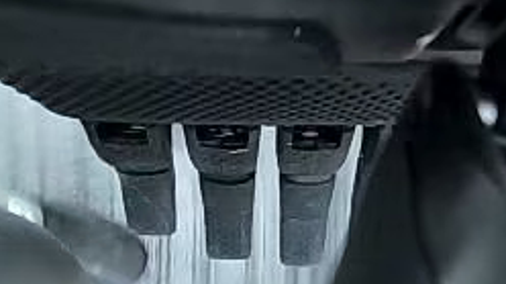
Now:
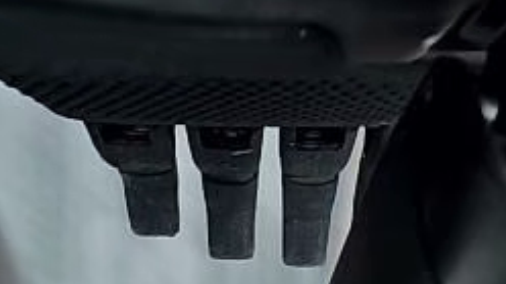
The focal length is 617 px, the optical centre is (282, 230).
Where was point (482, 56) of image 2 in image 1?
on the gripper
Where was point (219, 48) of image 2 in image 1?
on the gripper
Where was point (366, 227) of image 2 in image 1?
on the gripper
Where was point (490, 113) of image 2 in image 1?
on the gripper
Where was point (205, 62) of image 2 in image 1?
on the gripper
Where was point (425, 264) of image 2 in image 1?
on the gripper
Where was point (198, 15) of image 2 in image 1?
on the gripper
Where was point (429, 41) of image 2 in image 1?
on the gripper
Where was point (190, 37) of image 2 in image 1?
on the gripper
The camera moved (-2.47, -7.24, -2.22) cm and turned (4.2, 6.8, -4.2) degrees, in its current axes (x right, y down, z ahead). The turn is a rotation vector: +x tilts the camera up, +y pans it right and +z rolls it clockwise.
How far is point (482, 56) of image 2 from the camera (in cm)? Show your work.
In image 1: it moves with the camera, so can't triangulate
Depth by eye ≈ 6.2 cm
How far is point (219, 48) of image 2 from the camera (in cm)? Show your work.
In image 1: it moves with the camera, so can't triangulate
Depth by eye ≈ 6.2 cm
